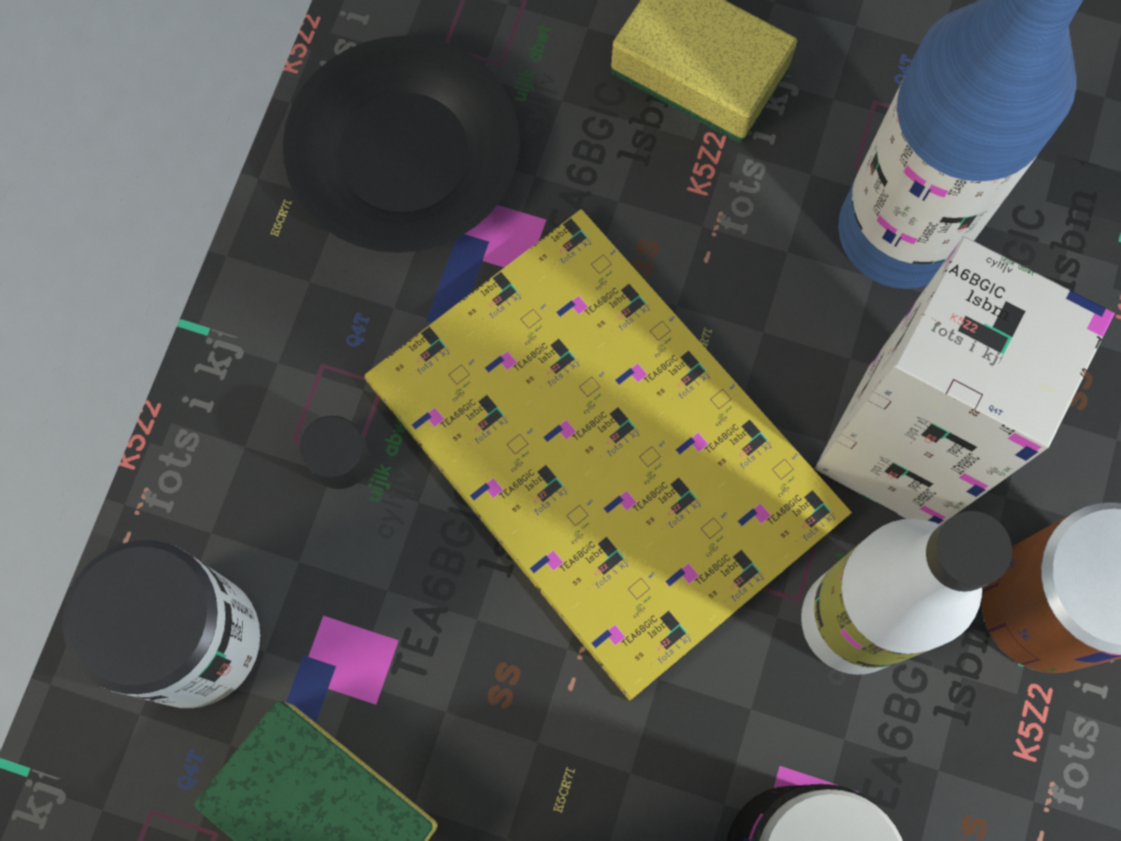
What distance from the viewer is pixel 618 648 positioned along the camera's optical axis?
0.771m

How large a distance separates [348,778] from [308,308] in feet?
0.895

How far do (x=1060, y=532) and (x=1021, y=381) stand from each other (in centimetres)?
11.2

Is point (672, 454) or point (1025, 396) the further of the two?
point (672, 454)

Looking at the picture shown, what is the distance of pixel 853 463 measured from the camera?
76.3 centimetres

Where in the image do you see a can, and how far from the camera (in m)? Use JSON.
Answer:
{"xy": [160, 626], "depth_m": 0.674}

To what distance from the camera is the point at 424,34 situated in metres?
0.879

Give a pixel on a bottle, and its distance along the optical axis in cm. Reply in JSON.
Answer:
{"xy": [903, 591], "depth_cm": 61.6}

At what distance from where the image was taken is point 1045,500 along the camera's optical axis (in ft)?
2.636

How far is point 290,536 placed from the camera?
797 millimetres

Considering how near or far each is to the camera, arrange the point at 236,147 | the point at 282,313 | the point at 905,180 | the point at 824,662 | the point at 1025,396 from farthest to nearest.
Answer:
the point at 236,147
the point at 282,313
the point at 824,662
the point at 905,180
the point at 1025,396

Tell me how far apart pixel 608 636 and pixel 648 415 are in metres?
0.127

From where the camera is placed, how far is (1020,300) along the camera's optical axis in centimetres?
62.3

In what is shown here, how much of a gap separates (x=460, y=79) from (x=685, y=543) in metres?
0.312

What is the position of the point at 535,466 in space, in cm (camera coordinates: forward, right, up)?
(79.8, -1.4, -2.6)

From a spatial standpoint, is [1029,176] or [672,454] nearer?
[672,454]

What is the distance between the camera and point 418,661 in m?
0.779

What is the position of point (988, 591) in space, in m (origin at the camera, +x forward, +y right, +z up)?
(0.771, 0.233, -0.093)

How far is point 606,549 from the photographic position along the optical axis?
78.5 centimetres
